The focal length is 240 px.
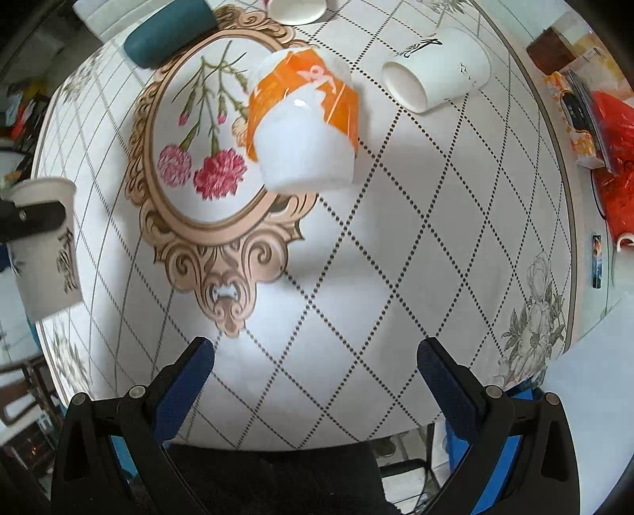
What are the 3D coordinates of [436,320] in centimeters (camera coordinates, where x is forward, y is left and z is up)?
(20.6, -11.5, -4.8)

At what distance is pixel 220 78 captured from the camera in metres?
0.188

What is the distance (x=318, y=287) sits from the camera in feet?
0.677

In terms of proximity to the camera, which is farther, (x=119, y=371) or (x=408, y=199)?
(x=119, y=371)

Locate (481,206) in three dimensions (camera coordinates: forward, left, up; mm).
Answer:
(197, -168, 62)

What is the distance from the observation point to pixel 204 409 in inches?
8.67

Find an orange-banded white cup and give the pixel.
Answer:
(303, 119)

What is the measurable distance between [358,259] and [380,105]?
5.95 inches

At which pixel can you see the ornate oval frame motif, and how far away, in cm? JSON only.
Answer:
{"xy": [206, 131], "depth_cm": 19.5}

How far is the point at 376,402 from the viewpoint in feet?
0.705

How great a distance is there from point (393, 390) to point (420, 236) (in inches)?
5.97

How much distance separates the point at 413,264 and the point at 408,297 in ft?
0.097

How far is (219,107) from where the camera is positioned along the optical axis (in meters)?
0.192

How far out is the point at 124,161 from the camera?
0.647 ft

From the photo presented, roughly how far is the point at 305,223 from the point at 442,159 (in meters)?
0.147

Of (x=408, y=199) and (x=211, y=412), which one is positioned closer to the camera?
(x=408, y=199)

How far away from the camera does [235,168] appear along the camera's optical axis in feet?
0.651

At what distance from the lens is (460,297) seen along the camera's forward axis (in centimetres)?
20.4
